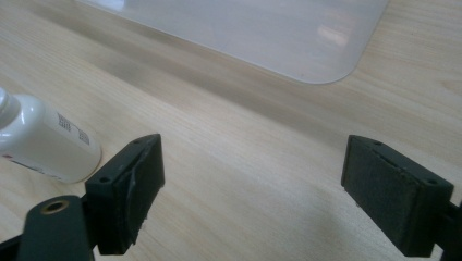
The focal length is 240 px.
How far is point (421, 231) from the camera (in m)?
0.063
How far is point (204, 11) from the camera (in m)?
0.211
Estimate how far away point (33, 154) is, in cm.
11.2
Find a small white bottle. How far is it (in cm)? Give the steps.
Location: (45, 144)
Edge pixels: (32, 169), (55, 111)
Size in pixels = sqrt((55 - 32)**2 + (169 - 111)**2) = 62 px
Actual size ~ 3.1 cm
Distance from the camera = focal length * actual size / size in pixels = 240 * 3.1 / 62 = 12.0 cm
